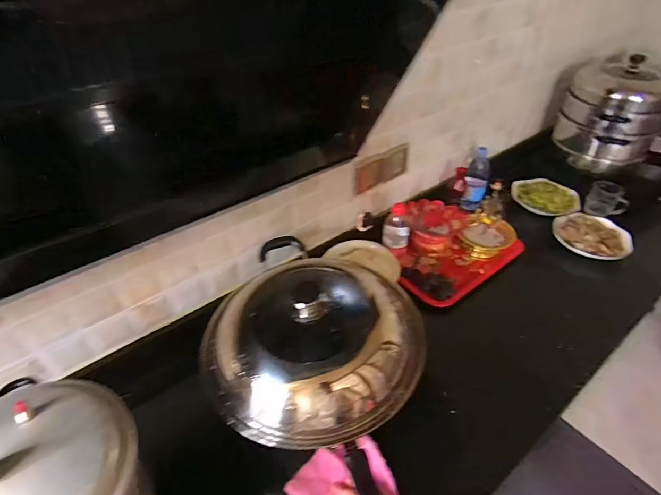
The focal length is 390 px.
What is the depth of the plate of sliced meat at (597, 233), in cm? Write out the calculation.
Edges: (551, 228), (633, 246)
Real size ~ 23.6 cm
Apparent size = sqrt((633 - 551)**2 + (246 - 228)**2) = 84 px
Distance = focal length * real size / apparent size = 390 * 23.6 / 84 = 109.6 cm
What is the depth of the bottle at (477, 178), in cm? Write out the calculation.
Edges: (482, 146), (471, 211)
Real size ~ 20.5 cm
Apparent size = sqrt((482 - 471)**2 + (211 - 146)**2) = 66 px
Distance = focal length * real size / apparent size = 390 * 20.5 / 66 = 121.1 cm
